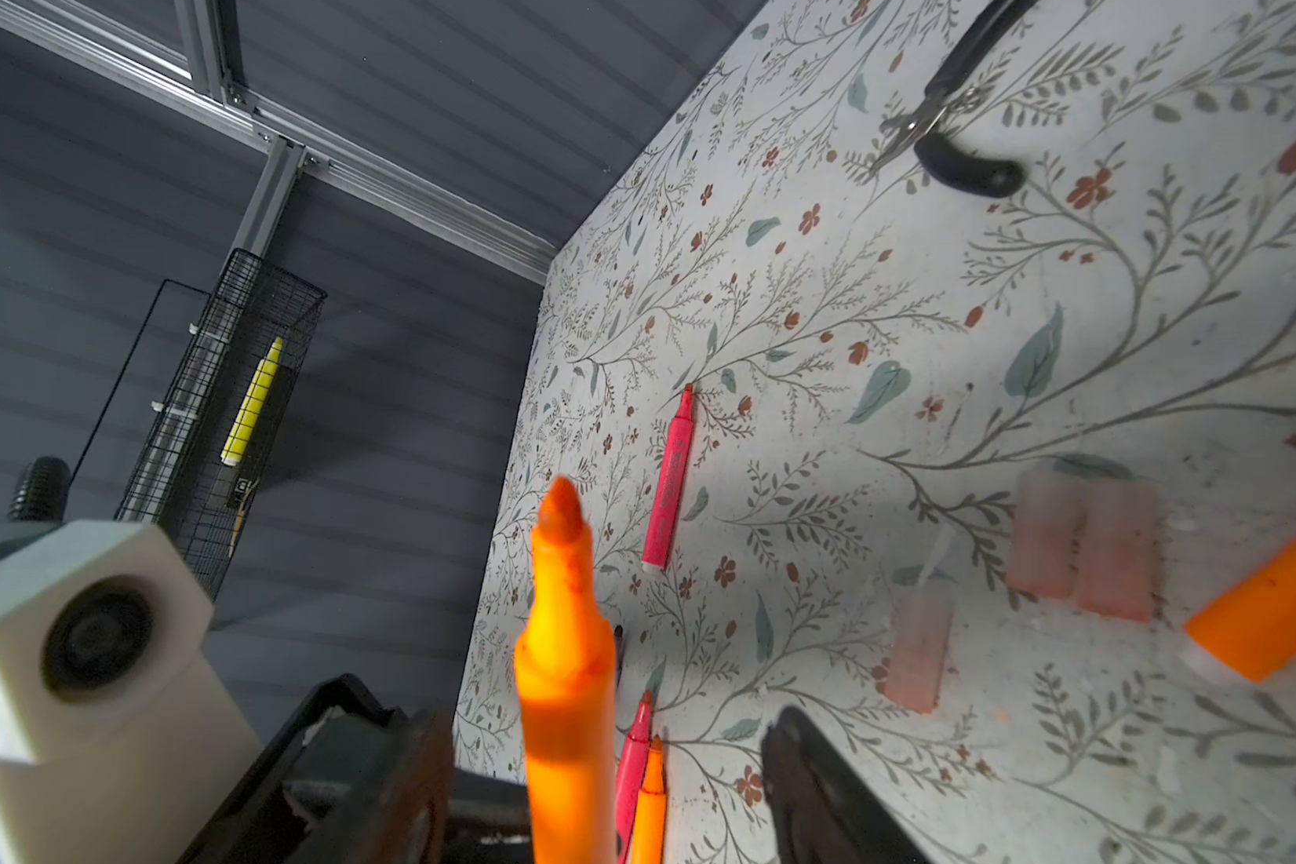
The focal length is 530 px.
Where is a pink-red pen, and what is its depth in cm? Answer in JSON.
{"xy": [668, 480], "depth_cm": 35.2}
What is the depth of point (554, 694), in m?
0.072
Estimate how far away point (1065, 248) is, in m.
0.189
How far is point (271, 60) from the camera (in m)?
0.626
